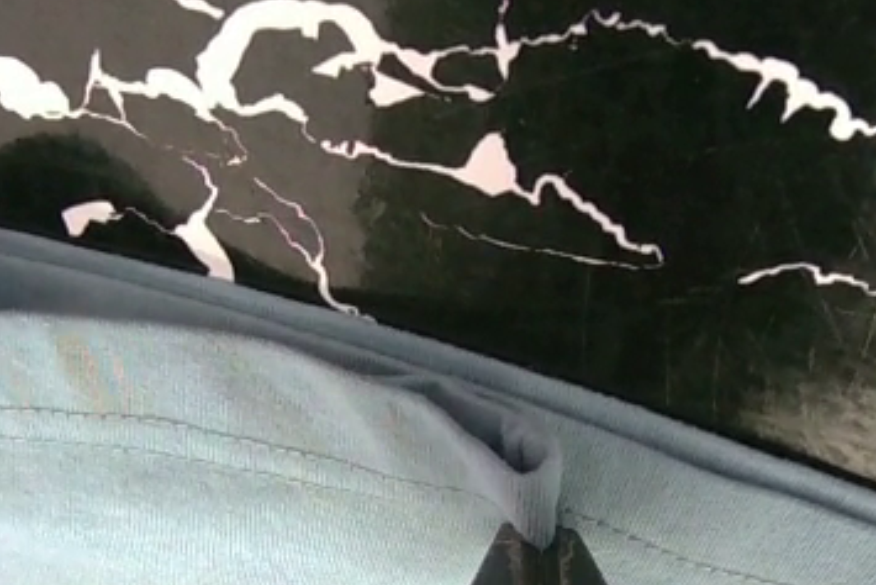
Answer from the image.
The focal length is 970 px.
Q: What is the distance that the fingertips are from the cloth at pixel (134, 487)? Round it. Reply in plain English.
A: Distance from the claw tips to the cloth at pixel (134, 487) is estimated at 7cm.
